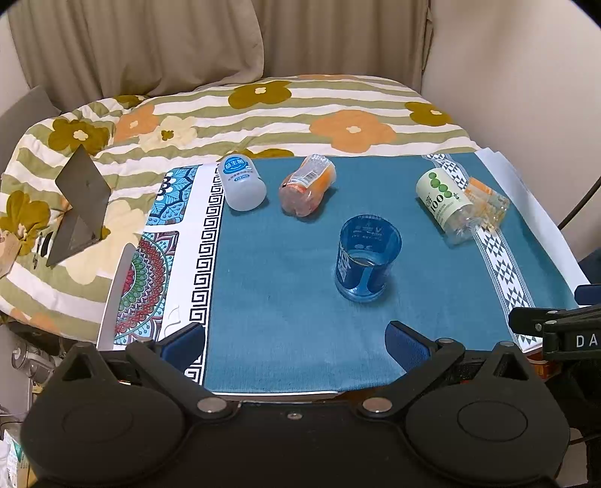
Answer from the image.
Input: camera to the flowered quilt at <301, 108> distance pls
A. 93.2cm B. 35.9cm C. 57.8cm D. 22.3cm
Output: A
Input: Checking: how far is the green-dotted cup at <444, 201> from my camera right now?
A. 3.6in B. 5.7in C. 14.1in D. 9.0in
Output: C
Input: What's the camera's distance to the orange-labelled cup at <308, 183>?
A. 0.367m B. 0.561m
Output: A
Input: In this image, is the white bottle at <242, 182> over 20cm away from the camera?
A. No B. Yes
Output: B
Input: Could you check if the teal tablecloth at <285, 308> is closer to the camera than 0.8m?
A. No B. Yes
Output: B
